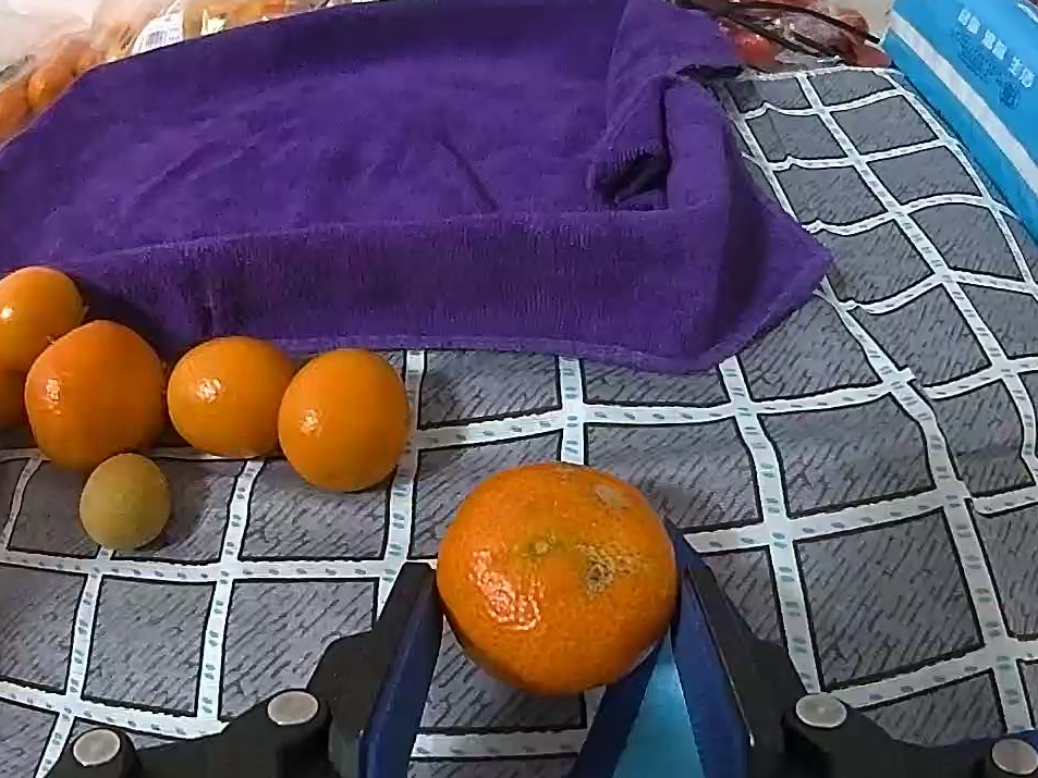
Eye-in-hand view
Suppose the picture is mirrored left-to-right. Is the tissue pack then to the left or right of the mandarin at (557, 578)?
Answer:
left
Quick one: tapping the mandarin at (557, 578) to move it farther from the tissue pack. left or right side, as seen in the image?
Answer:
right
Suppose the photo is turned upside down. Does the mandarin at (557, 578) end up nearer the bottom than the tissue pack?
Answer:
no
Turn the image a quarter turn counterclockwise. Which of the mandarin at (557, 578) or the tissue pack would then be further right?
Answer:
the mandarin
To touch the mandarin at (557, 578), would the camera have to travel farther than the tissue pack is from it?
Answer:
no
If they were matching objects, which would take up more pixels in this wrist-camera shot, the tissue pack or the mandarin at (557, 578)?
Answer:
the mandarin
